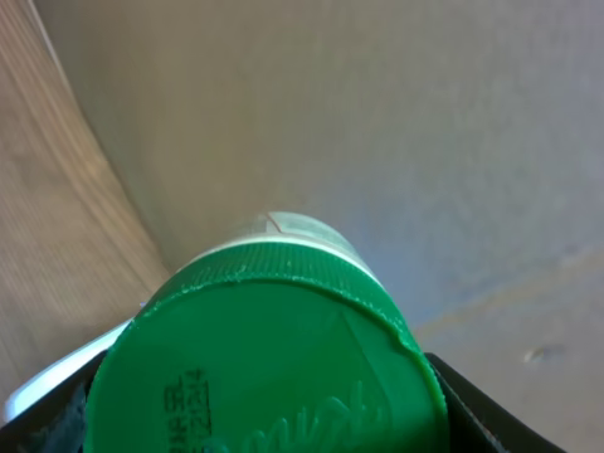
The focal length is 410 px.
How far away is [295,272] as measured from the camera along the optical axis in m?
0.070

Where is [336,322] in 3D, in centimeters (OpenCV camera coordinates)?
(0.6, 1.6, 6.8)

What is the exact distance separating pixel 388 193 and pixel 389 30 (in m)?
0.093

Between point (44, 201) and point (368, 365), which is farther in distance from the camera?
point (44, 201)

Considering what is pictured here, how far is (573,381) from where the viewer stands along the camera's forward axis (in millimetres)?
215

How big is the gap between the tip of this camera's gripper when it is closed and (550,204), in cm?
17.6

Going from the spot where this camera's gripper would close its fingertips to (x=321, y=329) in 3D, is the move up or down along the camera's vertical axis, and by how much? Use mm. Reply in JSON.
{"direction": "up", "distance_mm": 17}

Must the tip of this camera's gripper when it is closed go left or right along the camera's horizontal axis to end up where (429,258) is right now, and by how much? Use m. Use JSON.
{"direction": "right", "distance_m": 0.080}

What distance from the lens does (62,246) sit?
299 mm

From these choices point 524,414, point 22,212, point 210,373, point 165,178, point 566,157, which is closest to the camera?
point 210,373

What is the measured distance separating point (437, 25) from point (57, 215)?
11.64 inches

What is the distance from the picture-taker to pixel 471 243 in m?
0.230

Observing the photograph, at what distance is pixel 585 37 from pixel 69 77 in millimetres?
423

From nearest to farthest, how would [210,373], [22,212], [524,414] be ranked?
[210,373] → [524,414] → [22,212]

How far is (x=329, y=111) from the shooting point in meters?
0.265

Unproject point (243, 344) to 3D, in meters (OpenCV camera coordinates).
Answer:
(-0.010, 0.020, 0.067)

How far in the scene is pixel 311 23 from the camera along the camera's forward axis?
262mm

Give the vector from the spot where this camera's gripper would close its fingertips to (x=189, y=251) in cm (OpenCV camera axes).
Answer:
(-9.5, -1.2, 26.5)

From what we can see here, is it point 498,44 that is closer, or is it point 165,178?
point 498,44

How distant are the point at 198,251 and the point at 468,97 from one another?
241 mm

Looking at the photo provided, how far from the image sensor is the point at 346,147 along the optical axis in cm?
26.2

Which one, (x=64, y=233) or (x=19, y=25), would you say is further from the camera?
(x=19, y=25)

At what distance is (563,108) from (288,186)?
16.4 centimetres

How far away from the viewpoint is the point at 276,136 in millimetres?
290

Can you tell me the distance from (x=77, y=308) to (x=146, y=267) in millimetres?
70

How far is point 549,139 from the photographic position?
0.664ft

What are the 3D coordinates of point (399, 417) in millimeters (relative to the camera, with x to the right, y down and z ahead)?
(16, 32, 69)
